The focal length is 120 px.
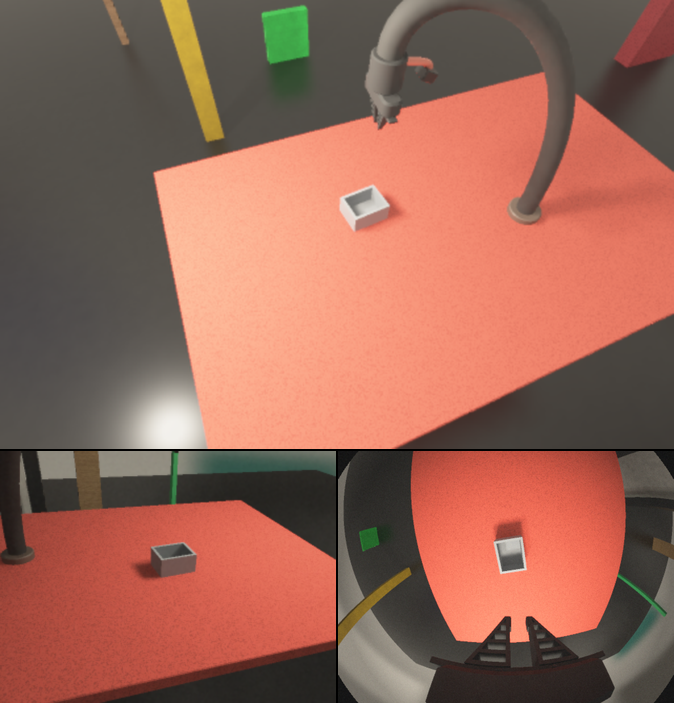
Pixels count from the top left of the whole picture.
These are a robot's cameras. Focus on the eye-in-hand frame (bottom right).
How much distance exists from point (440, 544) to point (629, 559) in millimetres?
2377

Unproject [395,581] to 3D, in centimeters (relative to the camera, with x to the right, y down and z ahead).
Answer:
(-139.3, 5.4, 107.1)

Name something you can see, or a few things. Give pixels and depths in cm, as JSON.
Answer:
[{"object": "bin", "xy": [510, 554], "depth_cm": 40.9}]

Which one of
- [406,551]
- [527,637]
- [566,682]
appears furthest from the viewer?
[406,551]

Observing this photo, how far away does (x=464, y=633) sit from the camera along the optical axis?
24.03 inches

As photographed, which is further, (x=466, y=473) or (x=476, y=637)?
(x=476, y=637)

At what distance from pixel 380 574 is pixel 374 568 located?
10.56 inches

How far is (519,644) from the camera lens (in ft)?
6.450

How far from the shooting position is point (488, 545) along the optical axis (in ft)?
1.313

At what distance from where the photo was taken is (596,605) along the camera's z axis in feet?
1.672

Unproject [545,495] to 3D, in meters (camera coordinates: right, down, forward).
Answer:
(0.128, -0.267, 0.318)

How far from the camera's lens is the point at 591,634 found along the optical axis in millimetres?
1936

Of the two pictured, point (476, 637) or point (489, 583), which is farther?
point (476, 637)

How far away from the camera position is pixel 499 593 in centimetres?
48.2

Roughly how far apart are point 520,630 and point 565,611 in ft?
0.817

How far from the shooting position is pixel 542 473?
0.281 meters

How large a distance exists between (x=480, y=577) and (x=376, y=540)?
2208 mm

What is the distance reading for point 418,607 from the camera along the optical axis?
1675mm
